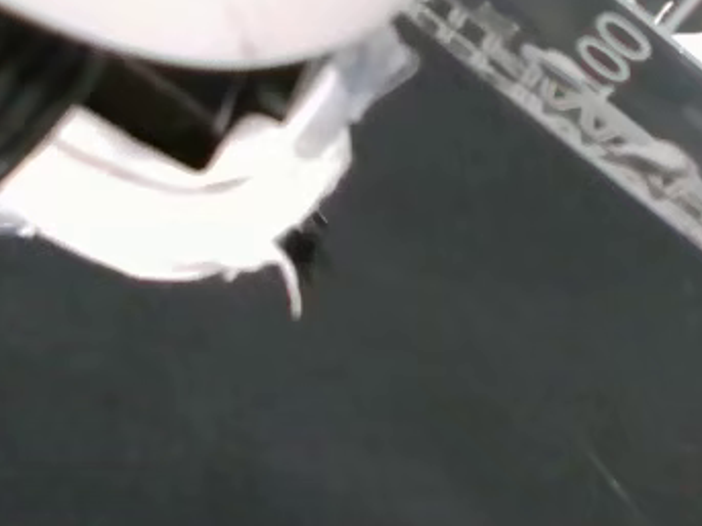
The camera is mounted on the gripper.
The distance between the camera and the spot at (x=481, y=402) comes out to 253 millimetres.
The estimated distance from the spot at (x=183, y=455) to the spot at (x=588, y=215) is 104 millimetres.
Measured from the camera, the spot at (x=653, y=486) is 261 millimetres away.
